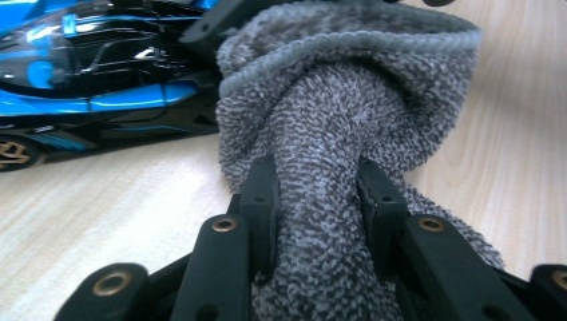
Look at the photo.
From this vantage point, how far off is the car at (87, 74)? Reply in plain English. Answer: It's roughly 3.9 inches from the lens.
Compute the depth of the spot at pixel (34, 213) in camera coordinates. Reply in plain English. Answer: The depth is 4.0 inches.
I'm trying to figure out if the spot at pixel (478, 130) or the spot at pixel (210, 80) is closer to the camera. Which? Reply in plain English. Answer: The spot at pixel (210, 80), by the look of it.
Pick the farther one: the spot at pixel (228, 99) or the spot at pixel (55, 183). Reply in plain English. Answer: The spot at pixel (55, 183).
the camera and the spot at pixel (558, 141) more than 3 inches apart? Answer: Yes
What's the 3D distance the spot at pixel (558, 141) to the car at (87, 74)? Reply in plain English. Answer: approx 9.9 inches
